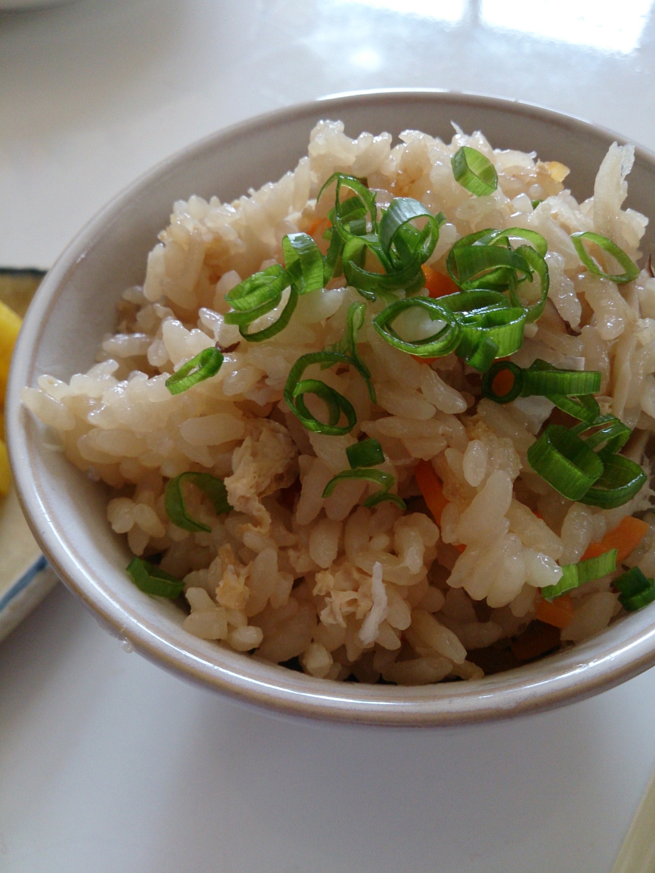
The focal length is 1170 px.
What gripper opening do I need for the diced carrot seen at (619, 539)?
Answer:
0.5 cm.
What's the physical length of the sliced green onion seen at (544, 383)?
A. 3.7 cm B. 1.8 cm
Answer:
B
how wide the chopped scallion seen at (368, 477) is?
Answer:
0.6 cm.
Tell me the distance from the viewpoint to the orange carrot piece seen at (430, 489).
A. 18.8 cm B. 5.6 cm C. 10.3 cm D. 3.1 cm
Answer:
A
